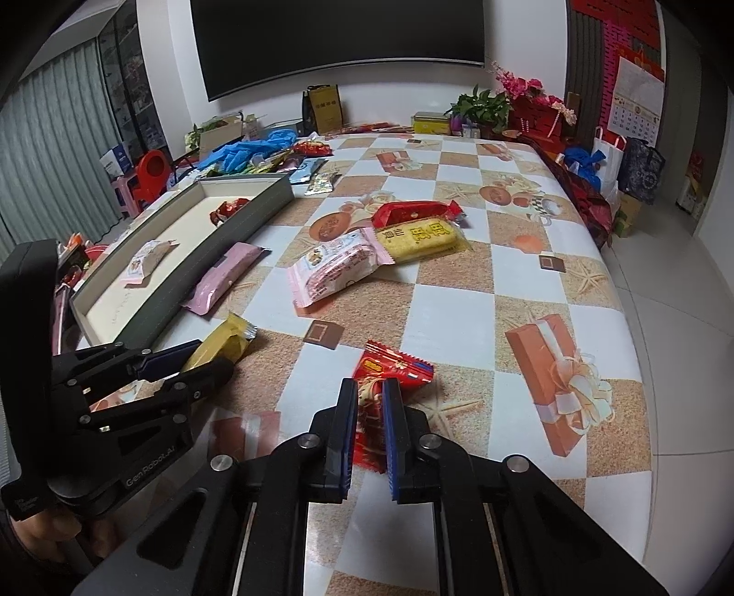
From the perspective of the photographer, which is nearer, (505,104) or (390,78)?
(505,104)

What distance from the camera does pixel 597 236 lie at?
67.9 centimetres

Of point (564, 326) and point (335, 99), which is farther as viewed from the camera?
point (335, 99)

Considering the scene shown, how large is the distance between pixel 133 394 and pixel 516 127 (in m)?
1.601

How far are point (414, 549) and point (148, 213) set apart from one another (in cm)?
61.1

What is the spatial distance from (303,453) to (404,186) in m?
0.320

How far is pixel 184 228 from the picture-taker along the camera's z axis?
0.322 metres

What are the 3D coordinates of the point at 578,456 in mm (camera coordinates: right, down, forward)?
(119, 82, 113)

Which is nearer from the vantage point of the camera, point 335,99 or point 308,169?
point 308,169

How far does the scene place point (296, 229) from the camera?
0.278 m

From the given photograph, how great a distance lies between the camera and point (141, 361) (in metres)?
0.138

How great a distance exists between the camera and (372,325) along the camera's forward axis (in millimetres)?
190

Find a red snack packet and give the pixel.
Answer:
(390, 371)

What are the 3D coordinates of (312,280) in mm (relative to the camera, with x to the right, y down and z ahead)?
(-42, -24, 202)

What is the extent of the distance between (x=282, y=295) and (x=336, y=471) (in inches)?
6.73

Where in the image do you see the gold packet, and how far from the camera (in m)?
(225,344), 0.169 m

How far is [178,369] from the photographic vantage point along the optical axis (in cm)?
16.0

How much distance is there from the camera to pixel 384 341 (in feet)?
0.596

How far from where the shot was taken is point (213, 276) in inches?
8.68
